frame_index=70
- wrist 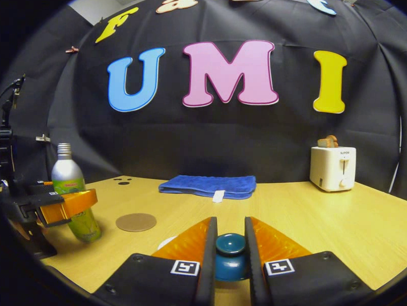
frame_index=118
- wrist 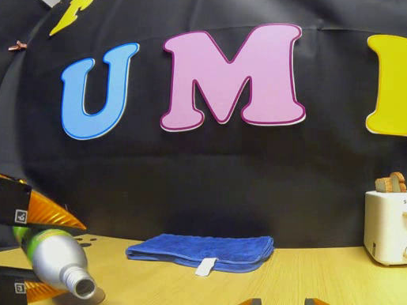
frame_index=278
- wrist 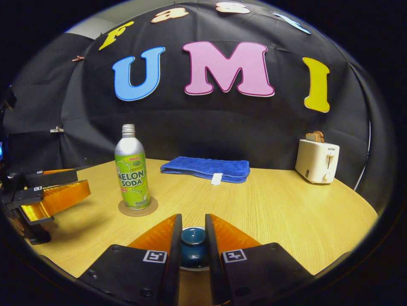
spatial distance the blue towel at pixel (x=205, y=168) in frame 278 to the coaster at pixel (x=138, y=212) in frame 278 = 366 millimetres
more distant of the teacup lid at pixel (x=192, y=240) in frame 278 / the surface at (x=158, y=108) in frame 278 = The surface at (x=158, y=108) in frame 278
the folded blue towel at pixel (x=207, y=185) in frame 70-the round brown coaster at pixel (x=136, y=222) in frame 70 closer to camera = The round brown coaster
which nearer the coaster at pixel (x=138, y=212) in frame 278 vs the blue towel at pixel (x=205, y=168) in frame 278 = The coaster
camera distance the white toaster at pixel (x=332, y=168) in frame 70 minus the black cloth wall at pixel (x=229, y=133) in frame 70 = -241 millimetres
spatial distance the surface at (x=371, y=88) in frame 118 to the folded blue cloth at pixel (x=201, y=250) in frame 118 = 637 millimetres
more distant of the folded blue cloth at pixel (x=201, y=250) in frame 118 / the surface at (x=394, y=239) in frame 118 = The folded blue cloth at pixel (x=201, y=250) in frame 118
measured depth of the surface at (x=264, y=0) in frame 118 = 607 millimetres
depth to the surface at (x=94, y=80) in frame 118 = 768 millimetres
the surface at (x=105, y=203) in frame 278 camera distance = 252 millimetres
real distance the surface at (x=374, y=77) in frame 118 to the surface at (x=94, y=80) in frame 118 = 828 millimetres
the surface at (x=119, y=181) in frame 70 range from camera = 756 millimetres
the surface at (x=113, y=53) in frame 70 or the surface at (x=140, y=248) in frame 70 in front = The surface at (x=140, y=248) in frame 70
